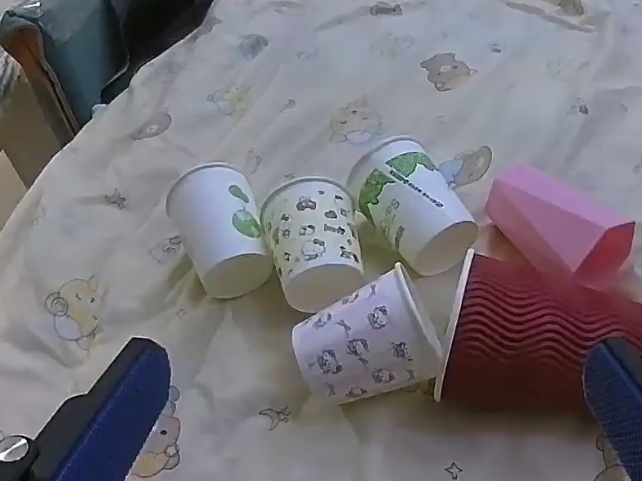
- If the red ribbed cup located at column 521, row 332 were pushed to the white cup located at column 212, row 203, would it move closer to the viewer or farther from the viewer?
- Farther.
- Is a finger opening of 40 millimetres wide enough for the white cup located at column 212, row 203? True or false?
- False.
- For a robot that picked up the red ribbed cup located at column 521, row 332, which way would it carry it to reach the yellow cartoon cup located at column 307, row 218, left or right in the frame?
- Left.
- Which direction, right or left, would a robot push the white cup located at column 212, row 203 to get it to the red ribbed cup located at column 521, row 332?
- Right.
- In the displayed image, does the red ribbed cup located at column 521, row 332 lie down or up relative to the yellow cartoon cup located at column 307, row 218?
- Down.
